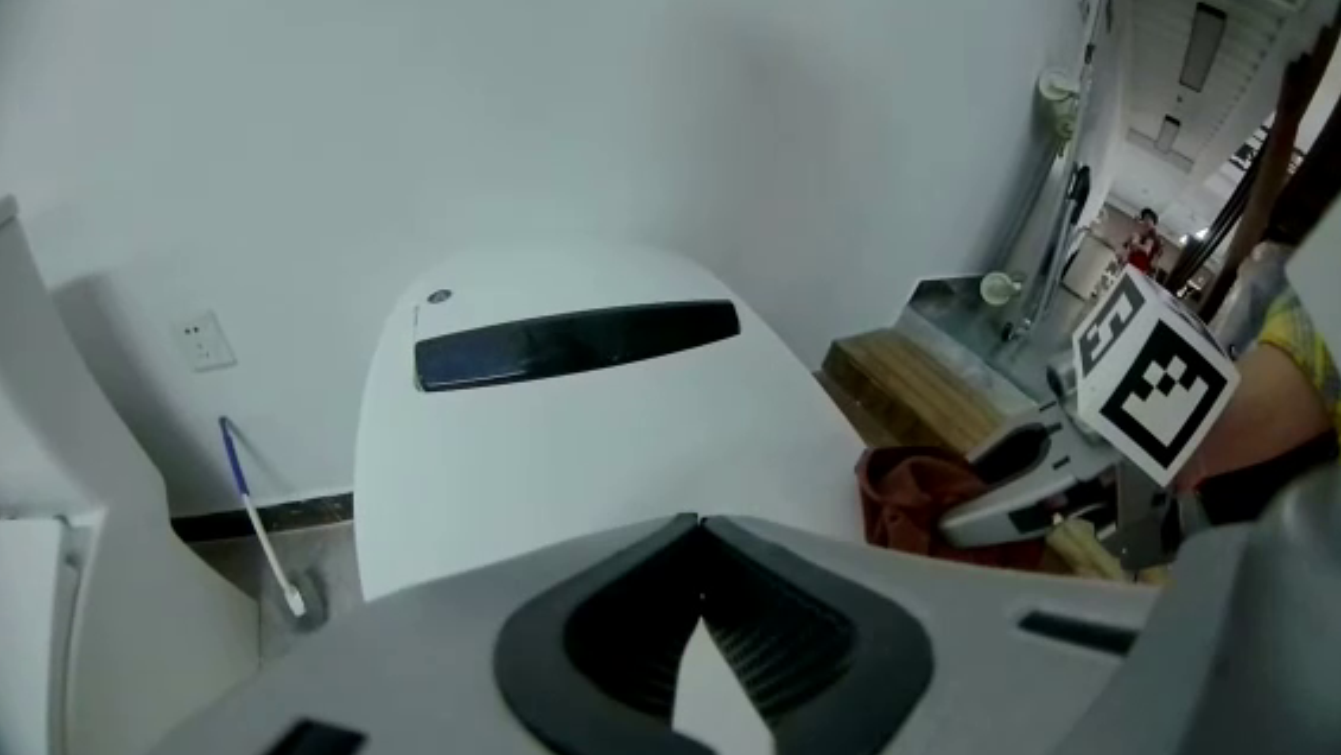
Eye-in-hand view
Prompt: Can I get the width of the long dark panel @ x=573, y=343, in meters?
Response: 0.051 meters

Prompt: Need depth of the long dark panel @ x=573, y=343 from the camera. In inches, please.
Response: 11.0 inches

